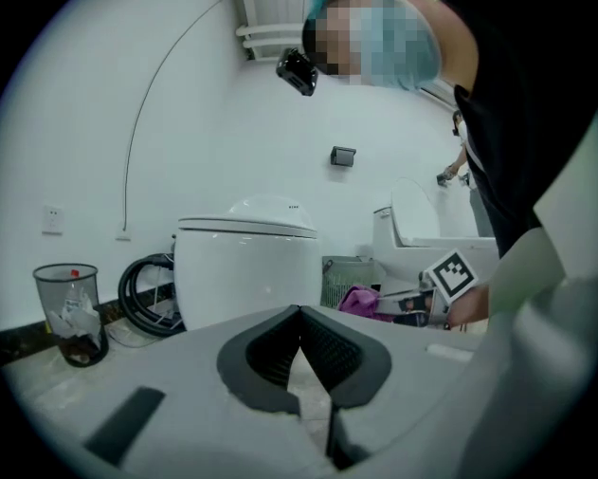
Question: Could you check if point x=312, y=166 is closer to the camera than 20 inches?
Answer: No

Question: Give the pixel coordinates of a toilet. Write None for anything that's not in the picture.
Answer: x=246, y=267

